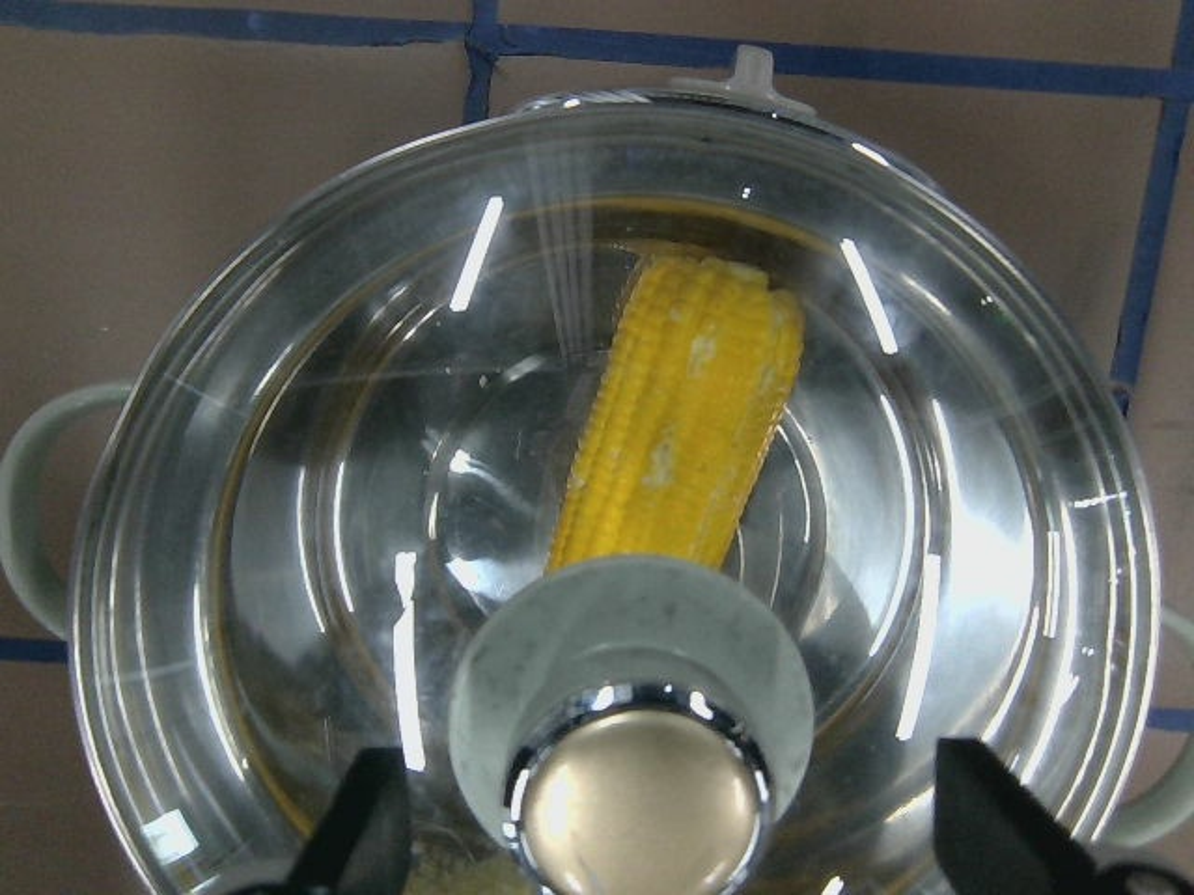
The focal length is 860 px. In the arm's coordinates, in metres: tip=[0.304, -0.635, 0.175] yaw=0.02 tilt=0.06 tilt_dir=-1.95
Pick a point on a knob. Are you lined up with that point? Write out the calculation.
Knob: pixel (635, 795)
Going straight down, the gripper lands at: (666, 765)
Gap right in the image ≈ -0.006 m
Gap up in the image ≈ 0.006 m, ignoring height (the point only appears below the landing spot because of the viewpoint)
Image right, in the arm's axes = (cos(yaw), sin(yaw)) = (cos(0.02), sin(0.02)) = (1.000, 0.020)
Image up, in the arm's axes = (-sin(yaw), cos(yaw)) = (-0.020, 1.000)
Move = gap right × image right + gap up × image up = -0.006 × (1.000, 0.020) + 0.006 × (-0.020, 1.000) = (-0.006, 0.006) m
Goal = tip + move = (0.304, -0.635) + (-0.006, 0.006) = (0.298, -0.629) m
Distance to move = √((-0.006)² + 0.006²) = 0.008 m
Lined up (within 0.02 m)? 0.008 < 0.02, so yes
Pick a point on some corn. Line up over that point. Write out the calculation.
Corn: pixel (680, 429)
Going straight down, the gripper lands at: (666, 765)
Gap right in the image ≈ 0.007 m
Gap up in the image ≈ 0.053 m
Image right, in the arm's axes = (cos(yaw), sin(yaw)) = (cos(0.02), sin(0.02)) = (1.000, 0.020)
Image up, in the arm's axes = (-sin(yaw), cos(yaw)) = (-0.020, 1.000)
Move = gap right × image right + gap up × image up = 0.007 × (1.000, 0.020) + 0.053 × (-0.020, 1.000) = (0.006, 0.053) m
Goal = tip + move = (0.304, -0.635) + (0.006, 0.053) = (0.310, -0.582) m
Distance to move = √(0.006² + 0.053²) = 0.053 m
Lined up before the move (within 0.02 m)? 0.053 ≥ 0.02, so no
